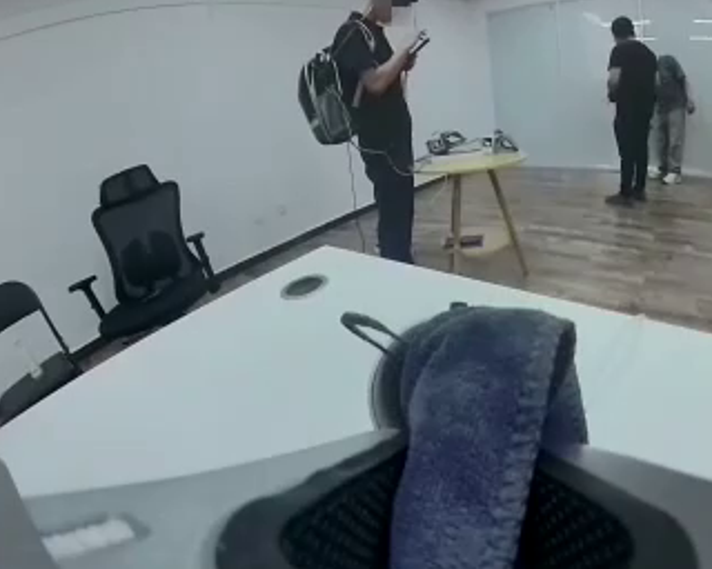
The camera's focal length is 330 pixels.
Where along the depth axis is the dark blue cloth at pixel column 461, row 490, counting from the camera? (in centimetres) No need to be exact.
7 centimetres

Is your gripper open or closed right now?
It looks closed on the fabric, though the fabric hides where the jaws would meet.

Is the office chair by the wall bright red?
No, it's black.

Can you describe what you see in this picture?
A blue cloth hangs in front of a white table, with black chairs by the wall, a small round table with wooden legs, and three people standing in a room with a wood-look floor.

How far away does point column 653, row 232 sit from the point where this was shot? (in centimetres) No need to be exact.
161 centimetres

Which is farther away in this picture, point column 530, row 265 or point column 288, row 183?
point column 288, row 183

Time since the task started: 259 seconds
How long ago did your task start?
259 seconds ago

Tell me the distance from the viewpoint to point column 185, row 134. (in centimetres) No need to be exact.
220 centimetres

